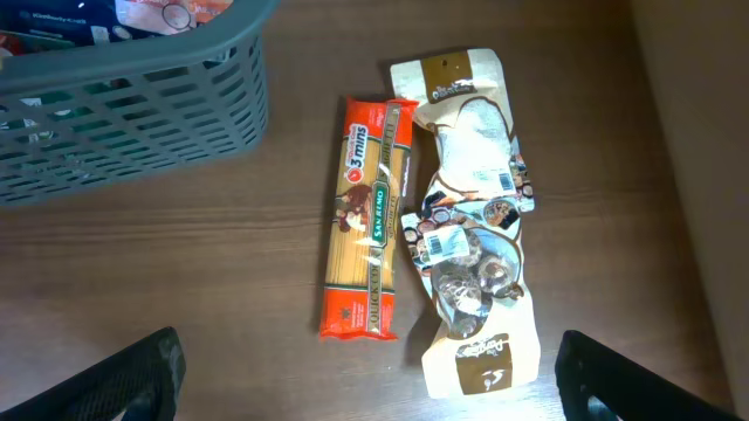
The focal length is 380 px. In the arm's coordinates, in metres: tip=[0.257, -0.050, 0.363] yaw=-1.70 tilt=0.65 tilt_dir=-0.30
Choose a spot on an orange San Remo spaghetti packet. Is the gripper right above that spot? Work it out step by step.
Orange San Remo spaghetti packet: pixel (359, 292)
Spot straight below the gripper: (332, 304)
Gap right in the picture ≈ 0.030 m
Gap up in the picture ≈ 0.013 m
Picture right, in the arm's axes = (cos(yaw), sin(yaw)) = (cos(-1.70), sin(-1.70)) = (-0.129, -0.992)
Picture up, in the arm's axes = (-sin(yaw), cos(yaw)) = (0.992, -0.129)
Move = gap right · picture right + gap up · picture up = 0.030 · (-0.129, -0.992) + 0.013 · (0.992, -0.129) = (0.009, -0.031) m
Goal = tip + move = (0.257, -0.050) + (0.009, -0.031) = (0.266, -0.081) m
Distance to move = √(0.009² + (-0.031)²) = 0.032 m
Lined up (within 0.02 m)? 0.032 ≥ 0.02, so no
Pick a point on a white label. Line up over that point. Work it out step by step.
White label: pixel (446, 240)
Spot straight below the gripper: (332, 304)
Gap right in the picture ≈ 0.136 m
Gap up in the picture ≈ 0.075 m
Picture right, in the arm's axes = (cos(yaw), sin(yaw)) = (cos(-1.70), sin(-1.70)) = (-0.129, -0.992)
Picture up, in the arm's axes = (-sin(yaw), cos(yaw)) = (0.992, -0.129)
Move = gap right · picture right + gap up · picture up = 0.136 · (-0.129, -0.992) + 0.075 · (0.992, -0.129) = (0.057, -0.145) m
Goal = tip + move = (0.257, -0.050) + (0.057, -0.145) = (0.314, -0.195) m
Distance to move = √(0.057² + (-0.145)²) = 0.156 m
Lined up before moving (within 0.02 m)? 0.156 ≥ 0.02, so no
